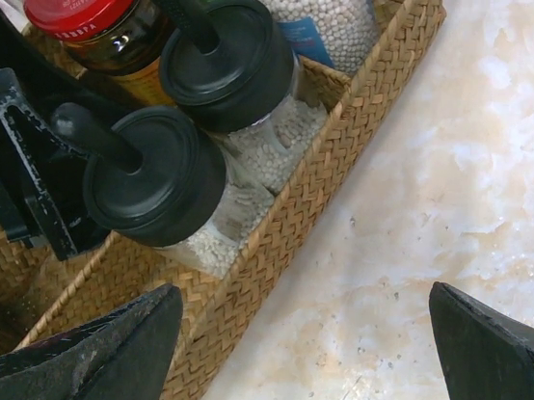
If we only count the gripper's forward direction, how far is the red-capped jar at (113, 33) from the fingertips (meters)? 0.120
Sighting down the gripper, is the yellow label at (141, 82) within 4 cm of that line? no
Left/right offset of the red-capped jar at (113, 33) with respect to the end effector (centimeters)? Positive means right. -9.3
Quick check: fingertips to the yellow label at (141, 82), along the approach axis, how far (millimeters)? 127
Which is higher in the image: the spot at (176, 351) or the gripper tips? the gripper tips
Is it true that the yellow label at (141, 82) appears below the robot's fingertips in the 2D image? no
